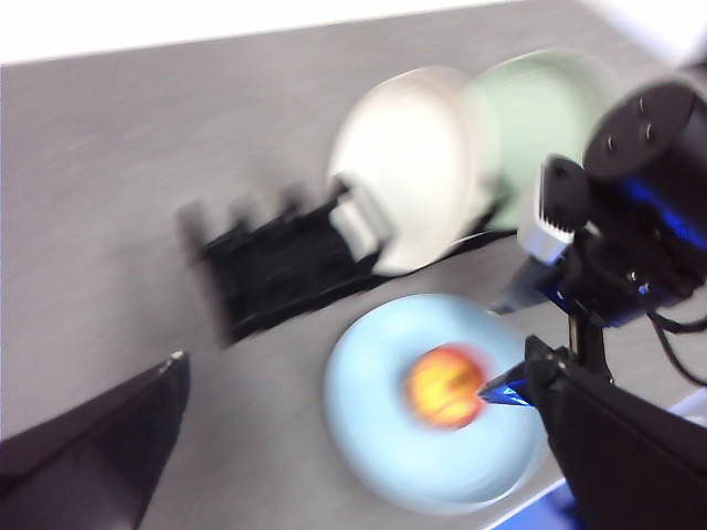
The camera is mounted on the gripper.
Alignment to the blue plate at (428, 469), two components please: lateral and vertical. 5.7 cm to the right / 24.5 cm down
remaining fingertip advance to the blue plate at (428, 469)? about 23.0 cm
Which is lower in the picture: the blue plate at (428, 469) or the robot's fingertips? the blue plate at (428, 469)
